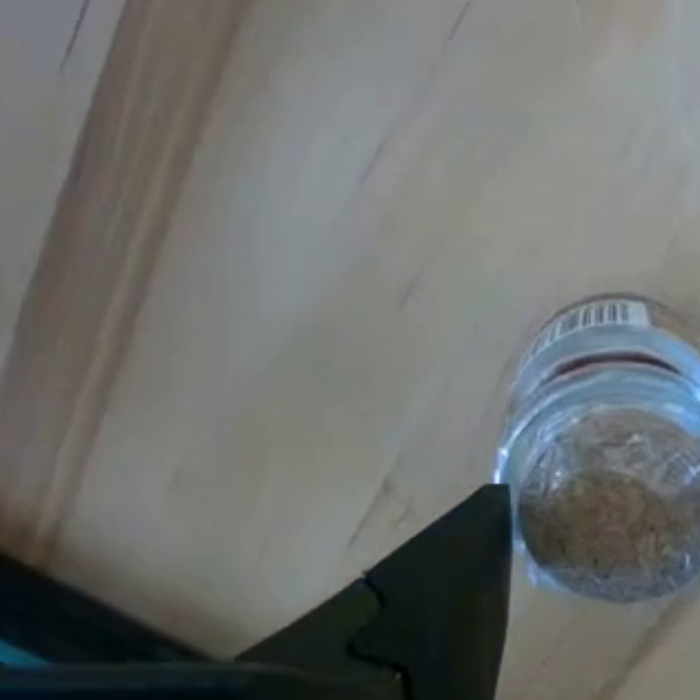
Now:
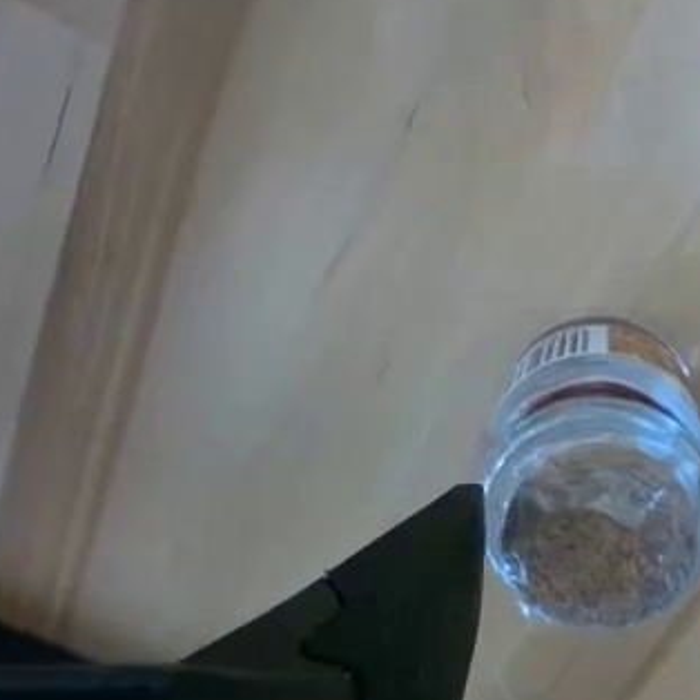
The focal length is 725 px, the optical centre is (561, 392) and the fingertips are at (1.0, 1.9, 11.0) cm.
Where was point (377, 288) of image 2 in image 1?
[405, 209]
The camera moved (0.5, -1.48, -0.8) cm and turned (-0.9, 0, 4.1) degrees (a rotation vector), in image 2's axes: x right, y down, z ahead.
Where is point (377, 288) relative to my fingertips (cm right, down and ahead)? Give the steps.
In image 1: (405, 209)
Lens distortion: small
Without the rotation = (405, 209) rotated by (0.9, 0, -4.1) degrees = (391, 209)
Shift in y = 209 - 288 = -79 px
Pixels from centre = 209 - 392 = -183 px
Depth = (focal length × move down - pixels from centre × move ahead) / shift = (725 × (-1.48) - (-183) × (-0.8)) / (-79) = (-1073 - 146.4) / (-79) = -1219.4 / (-79) = 15.4 cm
Right of the camera = (x - centre x) × depth / focal length = (377 - 561) × 15.4 / 725 = -3.9 cm
Down from the camera = (y - centre y) × depth / focal length = (288 - 392) × 15.4 / 725 = -2.2 cm
Offset = (right, down, depth) - fingertips = (-3.9, -2.2, 15.4) - (1.0, 1.9, 11.0) = (-4.9, -4.1, 4.4) cm
Between the fingers? no
